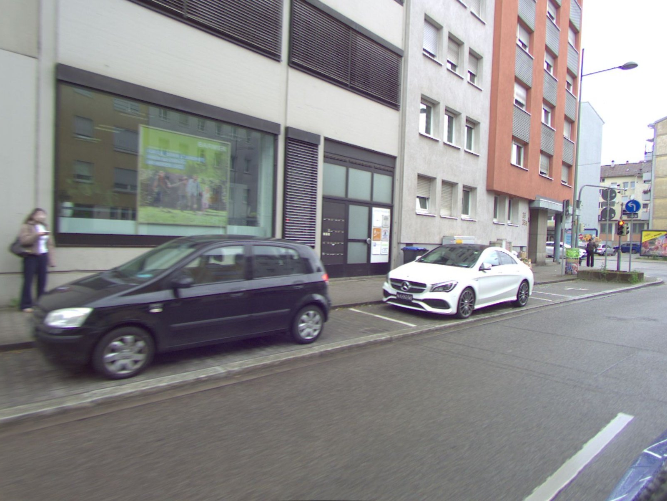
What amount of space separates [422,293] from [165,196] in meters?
5.67

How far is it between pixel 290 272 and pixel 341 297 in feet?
11.8

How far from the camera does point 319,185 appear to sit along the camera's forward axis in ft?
38.0

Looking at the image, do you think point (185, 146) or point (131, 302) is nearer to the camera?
point (131, 302)

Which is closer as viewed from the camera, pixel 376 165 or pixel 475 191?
pixel 376 165

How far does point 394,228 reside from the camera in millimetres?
14269

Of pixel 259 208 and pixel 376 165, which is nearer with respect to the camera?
pixel 259 208

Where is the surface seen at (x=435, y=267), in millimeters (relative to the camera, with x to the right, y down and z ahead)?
(2103, 331, 8606)

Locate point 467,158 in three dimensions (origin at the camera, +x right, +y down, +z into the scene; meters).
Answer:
(5.61, -3.71, 17.36)

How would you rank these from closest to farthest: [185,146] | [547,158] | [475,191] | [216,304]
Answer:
[216,304]
[185,146]
[475,191]
[547,158]

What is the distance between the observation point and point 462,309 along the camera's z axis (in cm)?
808

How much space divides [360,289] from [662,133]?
68.1 metres

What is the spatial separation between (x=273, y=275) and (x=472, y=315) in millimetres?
4760

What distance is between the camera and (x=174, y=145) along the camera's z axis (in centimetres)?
878

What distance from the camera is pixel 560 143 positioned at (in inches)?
964

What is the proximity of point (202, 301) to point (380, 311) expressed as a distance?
4348mm

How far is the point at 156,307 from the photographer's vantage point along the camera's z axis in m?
4.37

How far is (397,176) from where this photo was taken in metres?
14.2

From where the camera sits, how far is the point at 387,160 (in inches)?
545

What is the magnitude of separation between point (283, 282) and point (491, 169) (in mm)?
15761

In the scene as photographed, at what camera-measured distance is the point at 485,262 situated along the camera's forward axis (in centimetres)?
871

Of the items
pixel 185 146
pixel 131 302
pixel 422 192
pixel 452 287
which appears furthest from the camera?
pixel 422 192

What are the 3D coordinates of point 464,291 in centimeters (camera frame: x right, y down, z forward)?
(256, 77, 817)
